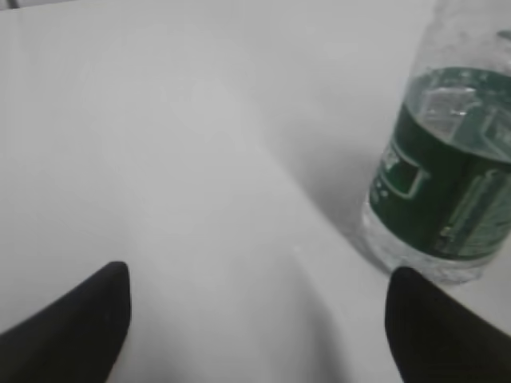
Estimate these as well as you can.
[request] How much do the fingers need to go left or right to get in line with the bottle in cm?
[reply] 7 centimeters to the right
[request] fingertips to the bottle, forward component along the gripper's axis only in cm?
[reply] 3 centimeters
